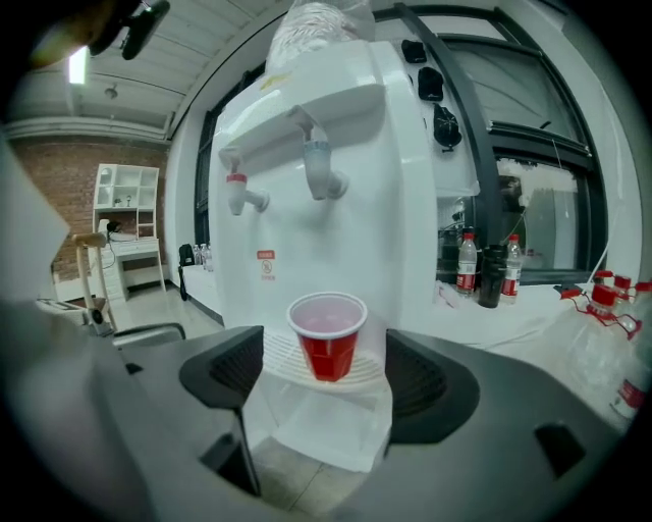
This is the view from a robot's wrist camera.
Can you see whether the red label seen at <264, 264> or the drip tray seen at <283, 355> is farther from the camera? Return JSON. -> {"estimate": "red label"}
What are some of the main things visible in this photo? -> Water dispenser, cup, bottles, windows, white desk with shelves
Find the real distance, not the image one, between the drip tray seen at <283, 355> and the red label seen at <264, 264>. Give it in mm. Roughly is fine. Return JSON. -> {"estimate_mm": 124}
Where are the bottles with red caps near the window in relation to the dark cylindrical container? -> They stand on either side of the dark container.
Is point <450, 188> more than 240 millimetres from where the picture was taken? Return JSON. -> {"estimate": true}
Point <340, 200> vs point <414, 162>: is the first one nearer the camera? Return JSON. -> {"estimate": false}
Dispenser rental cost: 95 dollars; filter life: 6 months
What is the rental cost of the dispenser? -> The dispenser rental cost is 95 dollars.
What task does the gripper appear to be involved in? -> It seems to be placing a cup at a water dispenser or picking one up from it.
